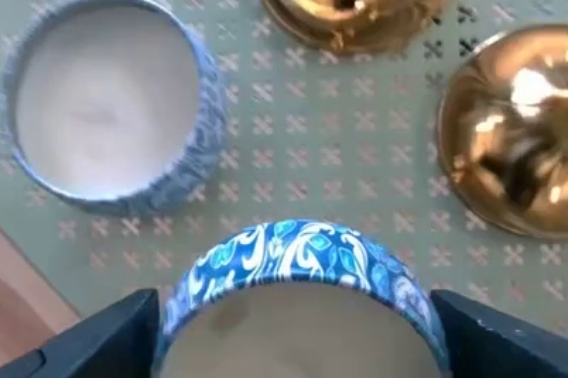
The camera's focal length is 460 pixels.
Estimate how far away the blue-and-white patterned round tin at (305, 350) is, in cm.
9.0
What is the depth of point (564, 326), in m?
0.140
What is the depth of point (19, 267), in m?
0.320
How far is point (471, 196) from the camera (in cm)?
14.3
